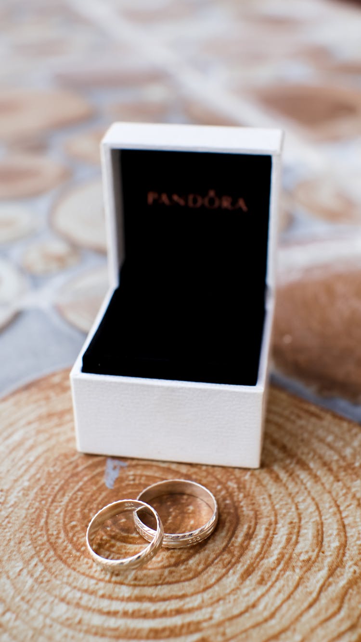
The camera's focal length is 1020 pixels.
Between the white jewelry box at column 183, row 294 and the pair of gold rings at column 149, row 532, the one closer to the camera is the pair of gold rings.
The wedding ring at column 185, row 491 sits 25 cm from the camera.
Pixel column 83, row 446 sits 26 cm from the camera.
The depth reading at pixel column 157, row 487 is 25 cm.
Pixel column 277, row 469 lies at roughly 26 cm from the camera.
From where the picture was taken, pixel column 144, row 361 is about 25 cm away.
